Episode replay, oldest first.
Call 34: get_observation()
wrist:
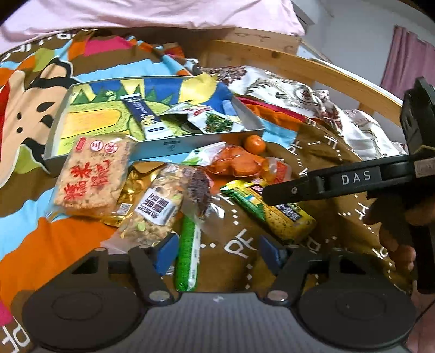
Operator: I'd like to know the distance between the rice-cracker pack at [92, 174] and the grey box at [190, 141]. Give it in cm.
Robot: 14.7
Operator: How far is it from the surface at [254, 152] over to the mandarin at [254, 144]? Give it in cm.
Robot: 1.2
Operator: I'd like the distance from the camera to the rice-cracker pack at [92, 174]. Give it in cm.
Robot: 17.9
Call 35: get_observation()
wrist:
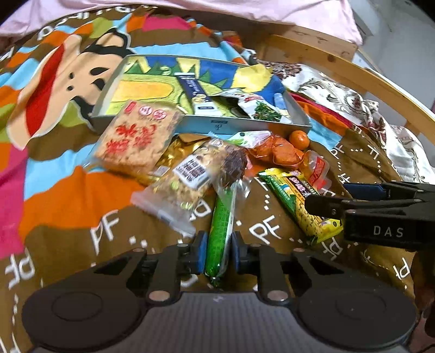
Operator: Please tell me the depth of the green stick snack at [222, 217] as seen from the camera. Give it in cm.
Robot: 16.1
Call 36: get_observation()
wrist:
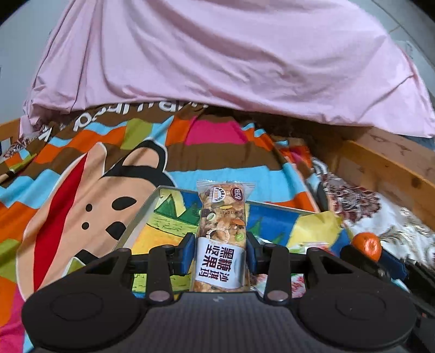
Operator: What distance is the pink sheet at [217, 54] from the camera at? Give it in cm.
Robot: 47.8
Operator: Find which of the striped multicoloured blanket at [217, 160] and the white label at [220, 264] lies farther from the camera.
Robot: striped multicoloured blanket
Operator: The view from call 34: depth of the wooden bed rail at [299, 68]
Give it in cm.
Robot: 47.3
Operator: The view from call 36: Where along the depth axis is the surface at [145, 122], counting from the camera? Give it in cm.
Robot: 44.3
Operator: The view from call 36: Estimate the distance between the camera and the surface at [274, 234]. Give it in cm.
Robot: 34.1
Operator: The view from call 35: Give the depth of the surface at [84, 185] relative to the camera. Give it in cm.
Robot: 16.4
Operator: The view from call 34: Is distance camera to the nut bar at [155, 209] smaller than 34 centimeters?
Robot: yes
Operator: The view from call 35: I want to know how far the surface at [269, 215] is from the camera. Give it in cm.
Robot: 19.7
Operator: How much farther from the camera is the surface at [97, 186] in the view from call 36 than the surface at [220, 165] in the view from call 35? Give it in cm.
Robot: 12.1
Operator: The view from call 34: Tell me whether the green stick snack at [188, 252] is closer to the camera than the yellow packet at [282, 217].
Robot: yes
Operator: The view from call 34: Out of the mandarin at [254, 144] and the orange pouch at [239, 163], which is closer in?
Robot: orange pouch
